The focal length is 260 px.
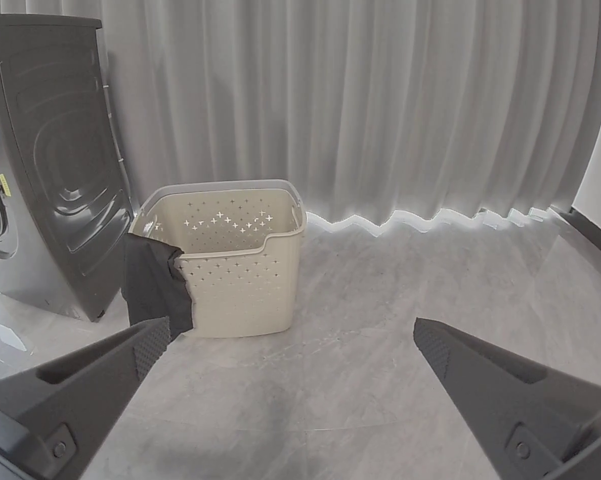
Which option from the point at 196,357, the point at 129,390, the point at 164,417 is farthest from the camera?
the point at 196,357

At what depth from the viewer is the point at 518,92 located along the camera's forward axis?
763mm

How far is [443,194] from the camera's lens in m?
1.08

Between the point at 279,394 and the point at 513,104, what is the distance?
128.8cm

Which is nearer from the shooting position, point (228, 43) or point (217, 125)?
point (228, 43)

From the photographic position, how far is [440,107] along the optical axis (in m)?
0.86

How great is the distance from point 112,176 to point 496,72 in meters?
1.43

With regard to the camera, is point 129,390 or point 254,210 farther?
point 254,210

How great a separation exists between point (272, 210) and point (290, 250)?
0.23 metres

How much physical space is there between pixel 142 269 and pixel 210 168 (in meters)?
0.64

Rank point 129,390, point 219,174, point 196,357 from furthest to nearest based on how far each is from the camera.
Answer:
1. point 219,174
2. point 196,357
3. point 129,390

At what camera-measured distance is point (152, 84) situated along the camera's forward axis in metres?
0.76

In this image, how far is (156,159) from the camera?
928 millimetres

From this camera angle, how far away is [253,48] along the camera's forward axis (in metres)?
0.69

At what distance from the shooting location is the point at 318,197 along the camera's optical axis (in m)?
1.05

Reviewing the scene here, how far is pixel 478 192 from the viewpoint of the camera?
1.06 m

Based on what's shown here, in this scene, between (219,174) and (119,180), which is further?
(219,174)

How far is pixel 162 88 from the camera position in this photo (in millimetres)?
735

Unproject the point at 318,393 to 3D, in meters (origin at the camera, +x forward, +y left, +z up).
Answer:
(0.598, -0.046, -0.369)

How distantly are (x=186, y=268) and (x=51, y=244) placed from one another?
0.37m

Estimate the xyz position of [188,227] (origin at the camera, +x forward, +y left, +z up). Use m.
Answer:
(0.731, 0.323, 0.031)

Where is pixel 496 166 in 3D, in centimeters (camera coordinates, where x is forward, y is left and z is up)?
(99.5, -88.4, 28.8)

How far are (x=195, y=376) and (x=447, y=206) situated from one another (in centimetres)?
121.4
